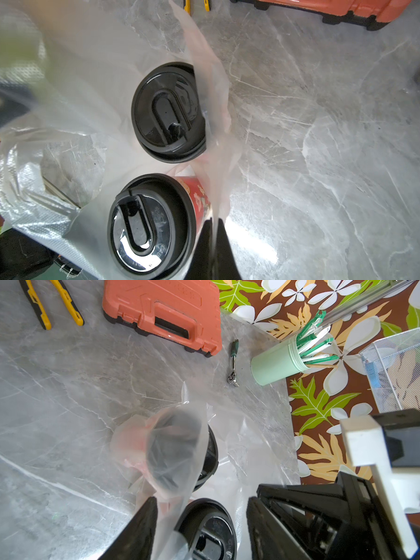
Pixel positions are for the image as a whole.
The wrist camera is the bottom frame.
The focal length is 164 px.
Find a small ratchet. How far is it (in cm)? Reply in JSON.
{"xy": [234, 364], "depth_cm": 50.4}
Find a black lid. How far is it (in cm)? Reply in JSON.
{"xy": [207, 532], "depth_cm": 17.2}
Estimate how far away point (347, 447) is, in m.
0.125
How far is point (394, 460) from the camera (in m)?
0.111
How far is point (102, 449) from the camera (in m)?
0.286
